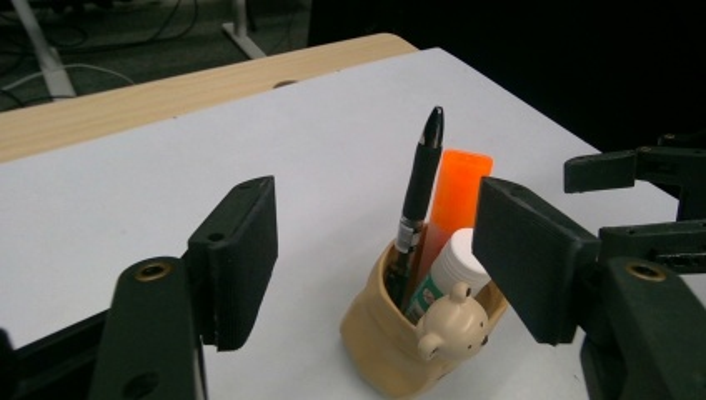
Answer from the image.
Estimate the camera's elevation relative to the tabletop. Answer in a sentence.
The lens's height over the tabletop is 0.236m.

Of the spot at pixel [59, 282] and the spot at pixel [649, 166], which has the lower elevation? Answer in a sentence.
Of the spot at pixel [59, 282] and the spot at pixel [649, 166], the spot at pixel [59, 282] is lower.

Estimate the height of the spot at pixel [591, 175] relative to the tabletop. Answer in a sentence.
Relative to the tabletop, the height of the spot at pixel [591, 175] is 0.098m.

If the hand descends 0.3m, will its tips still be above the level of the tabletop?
no

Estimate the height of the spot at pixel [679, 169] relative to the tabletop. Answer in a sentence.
The spot at pixel [679, 169] is 0.124m above the tabletop.

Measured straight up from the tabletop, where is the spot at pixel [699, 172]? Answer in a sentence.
Measured up from the tabletop, the spot at pixel [699, 172] is at 0.128m.

